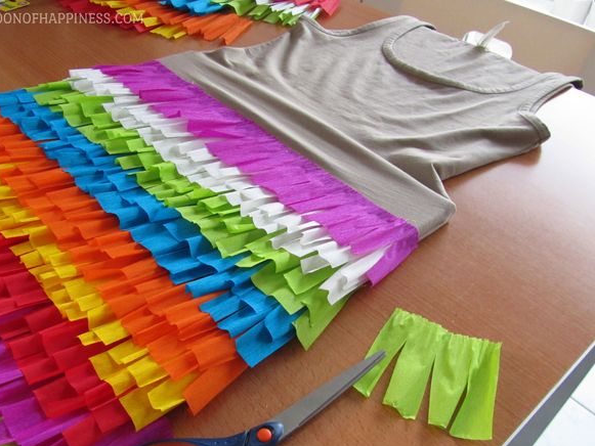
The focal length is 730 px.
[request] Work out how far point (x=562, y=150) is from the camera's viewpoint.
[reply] About 70.6 cm.
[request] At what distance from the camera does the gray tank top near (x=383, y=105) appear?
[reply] About 71.5 cm.
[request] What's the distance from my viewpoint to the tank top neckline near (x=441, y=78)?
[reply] About 74.4 cm.
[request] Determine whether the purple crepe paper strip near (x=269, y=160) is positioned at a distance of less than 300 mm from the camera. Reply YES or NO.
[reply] NO.
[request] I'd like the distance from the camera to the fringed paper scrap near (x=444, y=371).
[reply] About 51.5 cm.
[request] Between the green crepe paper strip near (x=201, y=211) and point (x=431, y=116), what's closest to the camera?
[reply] The green crepe paper strip near (x=201, y=211).
